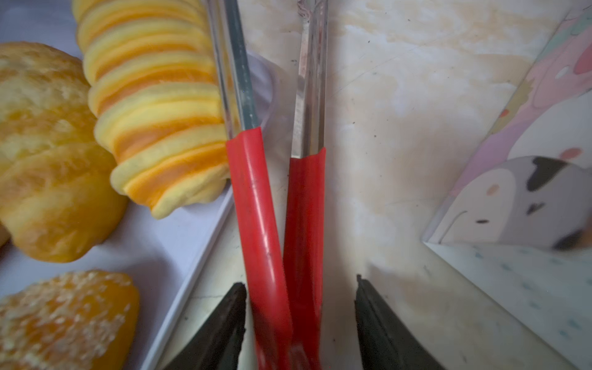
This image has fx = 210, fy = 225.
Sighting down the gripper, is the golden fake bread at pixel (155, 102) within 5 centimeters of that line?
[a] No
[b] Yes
[a] No
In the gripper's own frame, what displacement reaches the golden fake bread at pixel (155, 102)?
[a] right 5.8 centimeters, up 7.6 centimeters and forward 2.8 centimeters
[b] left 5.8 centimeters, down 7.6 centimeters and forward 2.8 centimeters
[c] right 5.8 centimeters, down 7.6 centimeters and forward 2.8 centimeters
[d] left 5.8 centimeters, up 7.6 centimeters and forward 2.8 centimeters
[d] left 5.8 centimeters, up 7.6 centimeters and forward 2.8 centimeters
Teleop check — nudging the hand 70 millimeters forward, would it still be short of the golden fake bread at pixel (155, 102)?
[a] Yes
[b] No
[b] No
